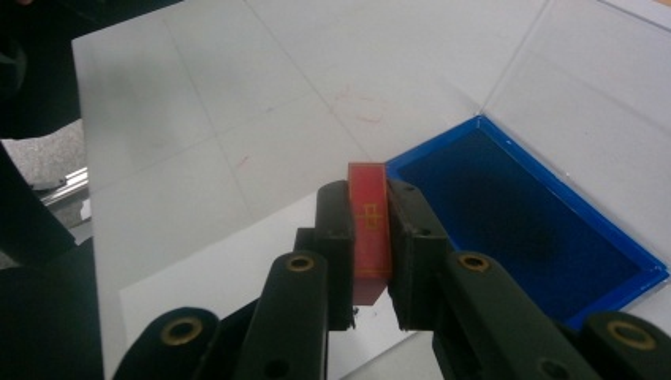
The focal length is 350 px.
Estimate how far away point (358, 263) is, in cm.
8.6
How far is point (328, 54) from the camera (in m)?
0.322
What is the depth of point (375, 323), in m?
0.182
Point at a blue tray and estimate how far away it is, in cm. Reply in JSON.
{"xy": [513, 217], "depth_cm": 19.1}
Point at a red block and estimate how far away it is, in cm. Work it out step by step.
Pixel: (366, 179)
Opposite edges: (367, 163), (373, 303)
Apparent size = √((373 - 367)² + (303 - 163)²) = 140 px
Physical size ≈ 4.3 cm
Depth = focal length · physical size / apparent size = 350 · 4.3 / 140 = 10.8 cm
